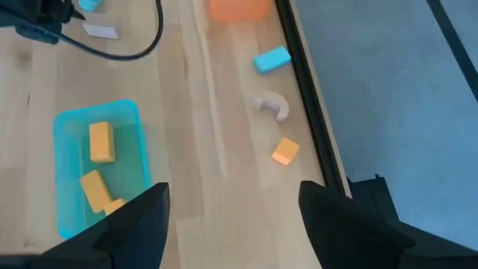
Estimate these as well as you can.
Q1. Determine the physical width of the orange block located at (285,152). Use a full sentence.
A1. In reality, the orange block located at (285,152) is 3.5 cm wide.

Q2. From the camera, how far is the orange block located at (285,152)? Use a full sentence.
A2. In this image, the depth of the orange block located at (285,152) is roughly 42.2 cm.

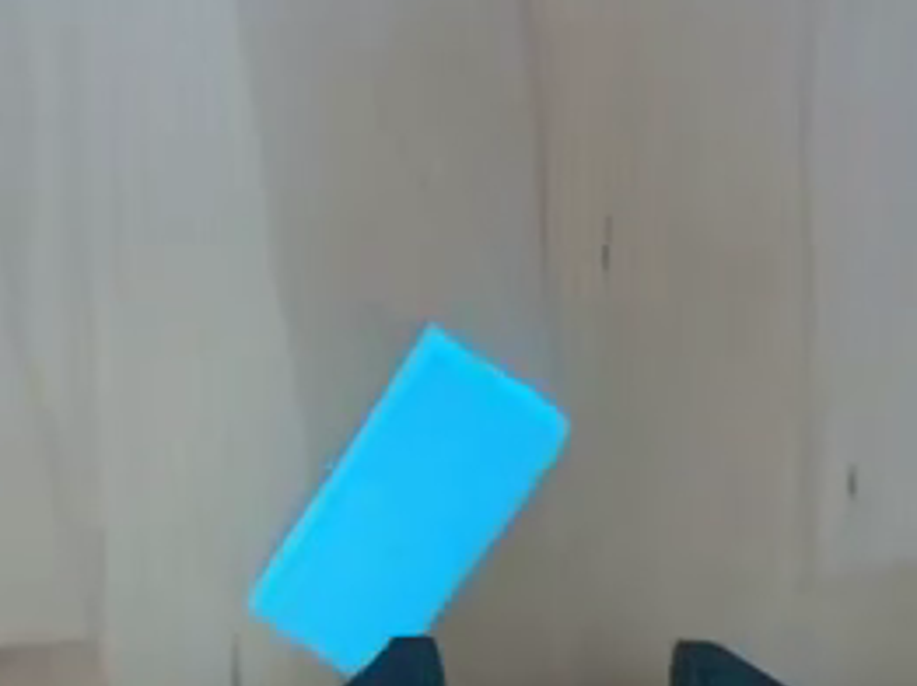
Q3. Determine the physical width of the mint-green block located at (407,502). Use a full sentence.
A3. In reality, the mint-green block located at (407,502) is 3.2 cm wide.

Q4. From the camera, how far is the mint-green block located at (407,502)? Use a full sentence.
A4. In this image, the depth of the mint-green block located at (407,502) is roughly 20.8 cm.

